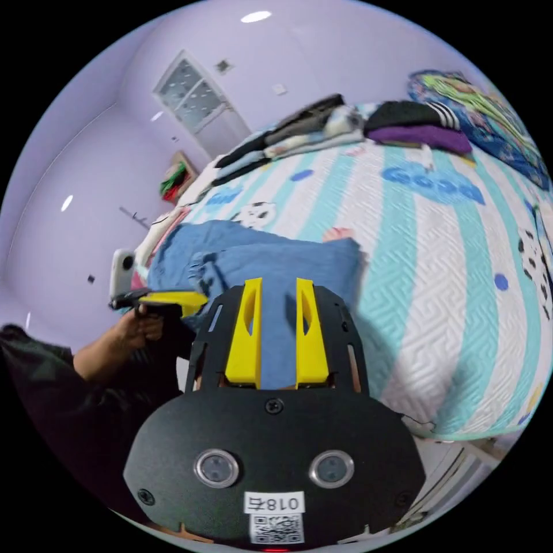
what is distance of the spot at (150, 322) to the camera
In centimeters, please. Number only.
25.2
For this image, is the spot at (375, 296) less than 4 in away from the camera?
nope
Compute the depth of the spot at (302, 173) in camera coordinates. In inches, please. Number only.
14.9
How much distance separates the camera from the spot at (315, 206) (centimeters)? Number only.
28.7
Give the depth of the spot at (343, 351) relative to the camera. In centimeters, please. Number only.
6.7
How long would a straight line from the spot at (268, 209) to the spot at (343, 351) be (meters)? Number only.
0.354
